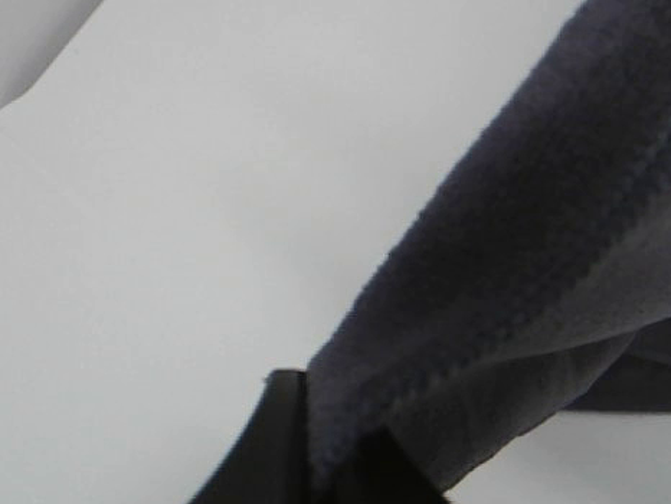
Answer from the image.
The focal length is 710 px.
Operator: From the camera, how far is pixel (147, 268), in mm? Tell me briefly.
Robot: The distance from the camera to pixel (147, 268) is 615 mm.
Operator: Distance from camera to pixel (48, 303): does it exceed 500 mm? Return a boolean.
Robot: true
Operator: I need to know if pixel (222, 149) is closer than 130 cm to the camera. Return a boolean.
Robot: true
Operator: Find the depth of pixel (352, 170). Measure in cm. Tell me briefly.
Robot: Pixel (352, 170) appears at a camera distance of 56.0 cm.
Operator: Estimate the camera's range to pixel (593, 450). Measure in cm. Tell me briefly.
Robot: Seen from the camera, pixel (593, 450) lies at a depth of 41.7 cm.
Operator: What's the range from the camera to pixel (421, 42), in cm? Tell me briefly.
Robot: The range from the camera to pixel (421, 42) is 57.6 cm.
